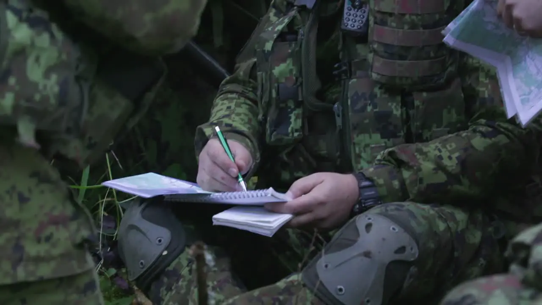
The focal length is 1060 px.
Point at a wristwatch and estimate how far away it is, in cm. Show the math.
Location: (365, 195)
Opposite edges: (365, 175), (365, 211)
Apparent size = 211 - 175 = 36 px
Real size ≈ 6.9 cm
Distance from the camera = focal length * real size / apparent size = 1060 * 6.9 / 36 = 203.2 cm
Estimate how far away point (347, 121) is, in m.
2.17
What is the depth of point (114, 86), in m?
1.57
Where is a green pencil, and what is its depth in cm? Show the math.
Location: (230, 155)
Opposite edges: (216, 126), (246, 191)
Apparent size = sqrt((246 - 216)^2 + (191 - 126)^2) = 72 px
Real size ≈ 14.2 cm
Distance from the camera = focal length * real size / apparent size = 1060 * 14.2 / 72 = 209.1 cm
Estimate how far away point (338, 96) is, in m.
2.21
